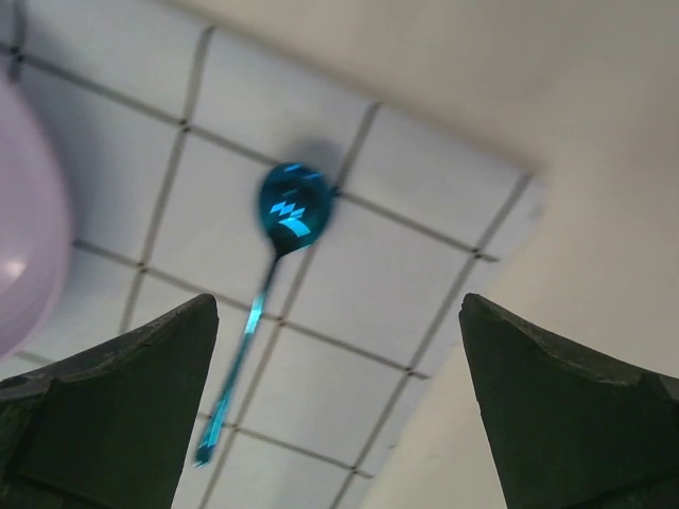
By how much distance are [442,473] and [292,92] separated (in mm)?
254

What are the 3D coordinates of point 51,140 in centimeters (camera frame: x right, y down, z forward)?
(-14.8, -5.8, 20.8)

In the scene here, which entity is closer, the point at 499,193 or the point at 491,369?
the point at 491,369

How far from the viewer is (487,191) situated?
0.217m

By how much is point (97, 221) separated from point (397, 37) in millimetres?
181

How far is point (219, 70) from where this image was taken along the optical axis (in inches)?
7.82

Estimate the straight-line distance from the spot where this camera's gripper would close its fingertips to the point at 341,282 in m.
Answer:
0.083

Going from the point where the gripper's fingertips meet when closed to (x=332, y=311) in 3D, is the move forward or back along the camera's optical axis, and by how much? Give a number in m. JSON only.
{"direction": "forward", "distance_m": 0.089}

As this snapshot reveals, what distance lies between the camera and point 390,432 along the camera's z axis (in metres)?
0.264

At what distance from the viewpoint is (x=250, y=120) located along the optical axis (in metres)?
0.206

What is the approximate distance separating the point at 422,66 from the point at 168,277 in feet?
0.572

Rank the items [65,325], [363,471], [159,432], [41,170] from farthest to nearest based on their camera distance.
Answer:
[363,471] > [65,325] > [41,170] > [159,432]

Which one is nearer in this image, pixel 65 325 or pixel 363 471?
pixel 65 325

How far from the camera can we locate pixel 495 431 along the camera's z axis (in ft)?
0.381

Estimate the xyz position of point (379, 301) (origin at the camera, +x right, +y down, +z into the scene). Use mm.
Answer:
(21, 27, 236)

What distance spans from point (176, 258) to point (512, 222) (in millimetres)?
184

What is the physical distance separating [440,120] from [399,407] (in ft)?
0.563

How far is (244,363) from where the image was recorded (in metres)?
0.248

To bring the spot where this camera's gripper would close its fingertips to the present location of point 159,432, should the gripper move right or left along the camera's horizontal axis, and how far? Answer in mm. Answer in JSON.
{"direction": "left", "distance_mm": 43}

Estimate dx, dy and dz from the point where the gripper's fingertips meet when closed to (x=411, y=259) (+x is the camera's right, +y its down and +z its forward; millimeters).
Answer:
(40, -14, 79)

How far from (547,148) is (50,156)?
0.243 metres

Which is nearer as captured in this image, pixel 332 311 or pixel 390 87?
pixel 390 87

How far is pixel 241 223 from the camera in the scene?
0.222 meters

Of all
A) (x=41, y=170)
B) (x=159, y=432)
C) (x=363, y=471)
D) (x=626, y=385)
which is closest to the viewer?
(x=626, y=385)

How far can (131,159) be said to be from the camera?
0.211 m

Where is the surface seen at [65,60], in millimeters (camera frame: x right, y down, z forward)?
(-133, -93, 197)

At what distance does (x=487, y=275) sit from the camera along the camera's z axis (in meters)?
0.232
